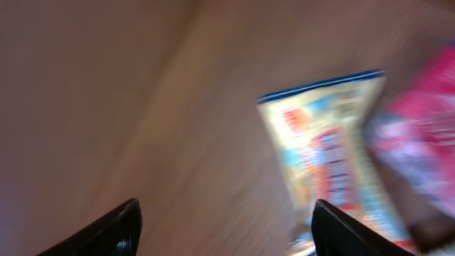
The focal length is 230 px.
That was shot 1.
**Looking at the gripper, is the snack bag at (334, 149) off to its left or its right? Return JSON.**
{"value": "right"}

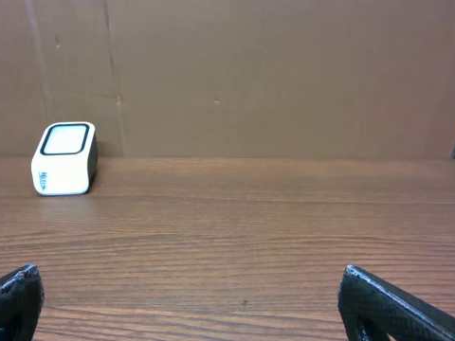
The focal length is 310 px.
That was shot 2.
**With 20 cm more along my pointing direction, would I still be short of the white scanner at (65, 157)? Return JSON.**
{"value": true}

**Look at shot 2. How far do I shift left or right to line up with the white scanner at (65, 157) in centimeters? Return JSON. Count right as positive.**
{"right_cm": -20.0}

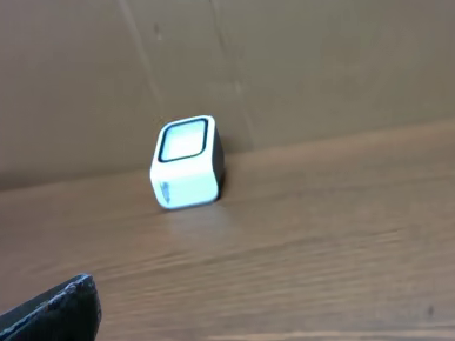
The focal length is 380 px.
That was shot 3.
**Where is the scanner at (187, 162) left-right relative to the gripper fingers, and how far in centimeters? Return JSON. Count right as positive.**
{"right_cm": -12.9}

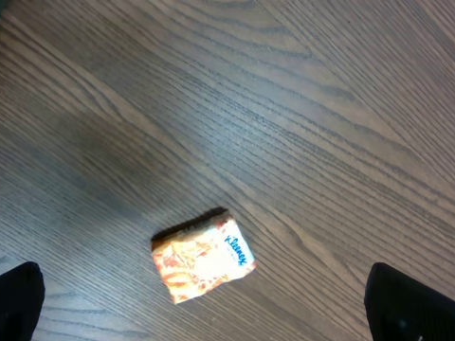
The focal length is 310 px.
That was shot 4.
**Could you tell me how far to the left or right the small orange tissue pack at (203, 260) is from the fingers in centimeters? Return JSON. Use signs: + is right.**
{"right_cm": 0.3}

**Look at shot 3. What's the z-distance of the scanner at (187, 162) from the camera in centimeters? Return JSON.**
{"value_cm": 51.5}

